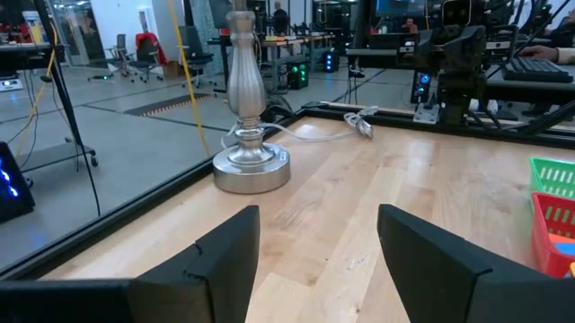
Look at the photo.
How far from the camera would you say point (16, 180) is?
The depth at point (16, 180) is 1.87 metres.
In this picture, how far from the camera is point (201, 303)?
Point (201, 303) lies at roughly 0.06 metres from the camera.
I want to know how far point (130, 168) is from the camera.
The distance from the camera to point (130, 168) is 2.49 metres.
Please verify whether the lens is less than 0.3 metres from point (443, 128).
No.
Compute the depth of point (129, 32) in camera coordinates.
From where the picture was taken, point (129, 32) is about 5.07 metres away.
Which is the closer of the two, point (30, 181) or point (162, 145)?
Of the two, point (30, 181) and point (162, 145), the one nearest the camera is point (30, 181).
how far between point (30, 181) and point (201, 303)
Point (30, 181) and point (201, 303) are 3.04 metres apart.
